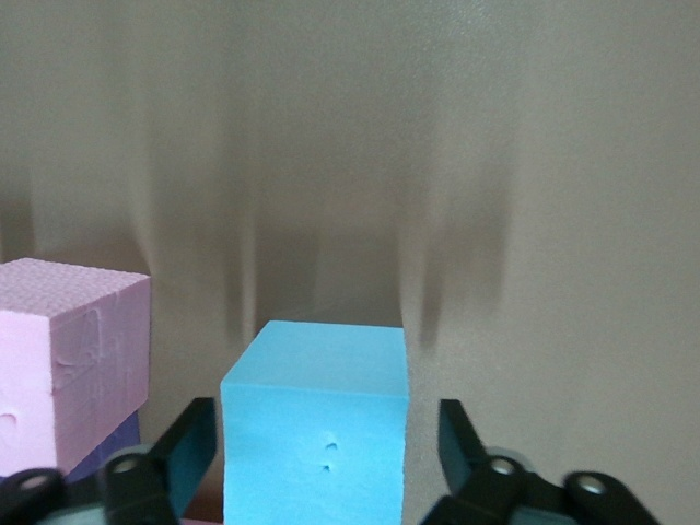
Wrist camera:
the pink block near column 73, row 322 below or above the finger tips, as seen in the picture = above
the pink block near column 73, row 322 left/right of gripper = left
